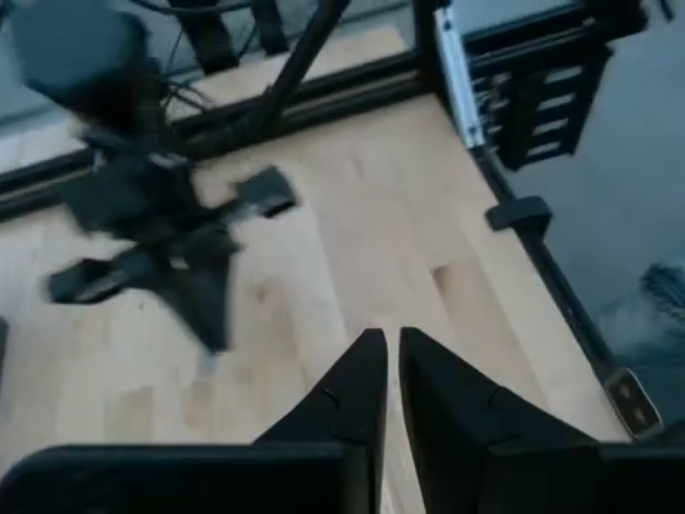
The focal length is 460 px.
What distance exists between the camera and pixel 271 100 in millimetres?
551

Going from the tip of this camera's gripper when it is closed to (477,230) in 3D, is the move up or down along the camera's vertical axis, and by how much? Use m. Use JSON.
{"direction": "up", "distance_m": 0.046}

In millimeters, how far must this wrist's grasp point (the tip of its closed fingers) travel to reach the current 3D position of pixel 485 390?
39

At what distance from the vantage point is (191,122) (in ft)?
2.002

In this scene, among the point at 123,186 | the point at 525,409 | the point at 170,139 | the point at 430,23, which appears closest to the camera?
the point at 525,409

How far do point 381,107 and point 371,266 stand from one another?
23.7 cm

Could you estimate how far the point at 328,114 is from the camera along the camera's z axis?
0.581 metres

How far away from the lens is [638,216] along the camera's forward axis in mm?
1360

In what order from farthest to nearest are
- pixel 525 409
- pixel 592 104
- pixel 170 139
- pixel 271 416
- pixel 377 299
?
pixel 592 104, pixel 377 299, pixel 271 416, pixel 170 139, pixel 525 409

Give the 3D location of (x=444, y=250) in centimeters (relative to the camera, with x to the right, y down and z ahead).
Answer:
(10.0, -0.6, 45.4)

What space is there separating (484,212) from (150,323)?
1.173 ft

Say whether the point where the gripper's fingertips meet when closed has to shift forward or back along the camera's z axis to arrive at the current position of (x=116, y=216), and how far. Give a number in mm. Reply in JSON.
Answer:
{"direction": "forward", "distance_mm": 156}

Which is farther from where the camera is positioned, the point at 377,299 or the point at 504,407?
the point at 377,299

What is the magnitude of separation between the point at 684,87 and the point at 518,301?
171.5cm

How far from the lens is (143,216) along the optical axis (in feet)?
0.969

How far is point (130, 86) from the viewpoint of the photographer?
27.7cm

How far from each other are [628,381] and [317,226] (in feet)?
1.031

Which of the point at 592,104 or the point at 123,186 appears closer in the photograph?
the point at 123,186

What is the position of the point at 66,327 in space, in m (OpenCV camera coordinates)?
(-0.290, 0.074, 0.483)

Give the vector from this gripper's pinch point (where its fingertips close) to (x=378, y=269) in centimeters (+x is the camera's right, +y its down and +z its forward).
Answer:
(2.5, -0.8, 34.6)

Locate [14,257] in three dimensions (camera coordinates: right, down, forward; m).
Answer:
(-0.395, 0.001, 0.556)

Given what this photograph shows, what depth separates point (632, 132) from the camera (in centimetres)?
153.8

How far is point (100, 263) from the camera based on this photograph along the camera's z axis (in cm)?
32.8

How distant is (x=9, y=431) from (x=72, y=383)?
0.219ft

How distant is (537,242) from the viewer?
1.445ft

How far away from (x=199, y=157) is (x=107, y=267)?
0.286m
